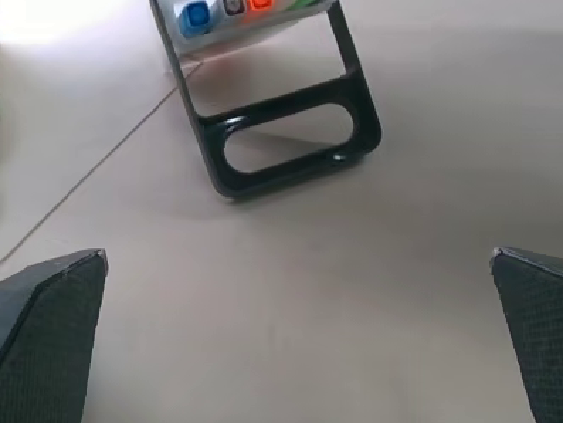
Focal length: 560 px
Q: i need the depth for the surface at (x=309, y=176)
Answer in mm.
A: It's about 249 mm away.
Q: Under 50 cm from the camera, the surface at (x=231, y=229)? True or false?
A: true
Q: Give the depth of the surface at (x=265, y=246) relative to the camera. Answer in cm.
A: It's roughly 22 cm from the lens.
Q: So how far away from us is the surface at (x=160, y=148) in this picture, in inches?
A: Somewhere near 11 in.
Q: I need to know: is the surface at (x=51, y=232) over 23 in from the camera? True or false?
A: false
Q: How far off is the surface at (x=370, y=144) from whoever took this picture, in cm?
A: I'd estimate 24 cm.
